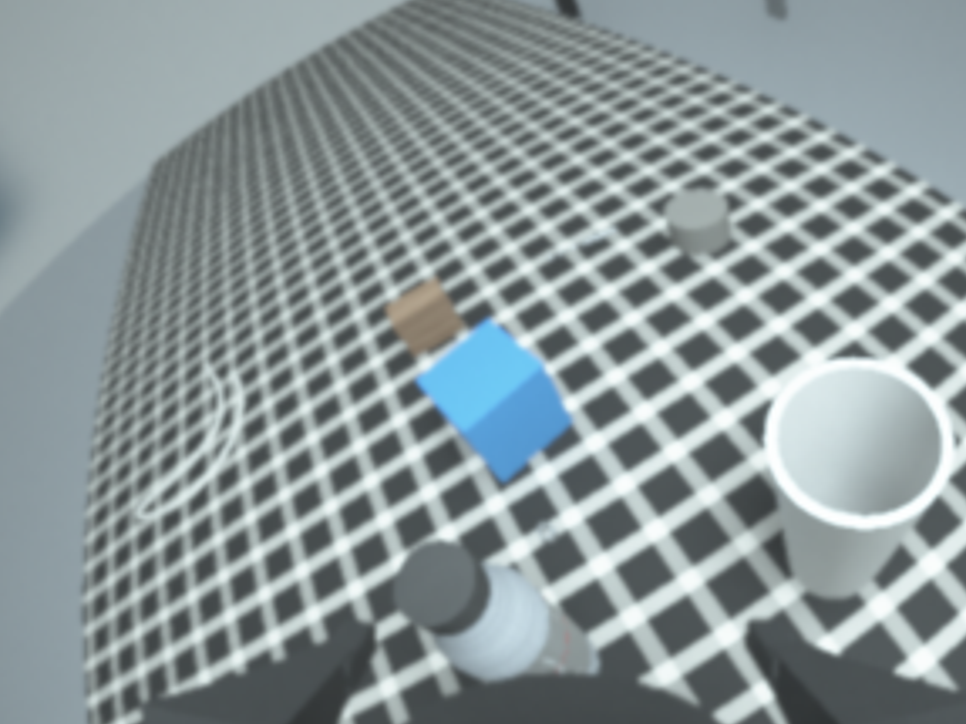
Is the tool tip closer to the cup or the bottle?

The bottle

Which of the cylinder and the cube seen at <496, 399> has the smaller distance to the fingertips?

The cube

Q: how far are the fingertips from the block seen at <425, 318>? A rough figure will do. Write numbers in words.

Thirty-three centimetres

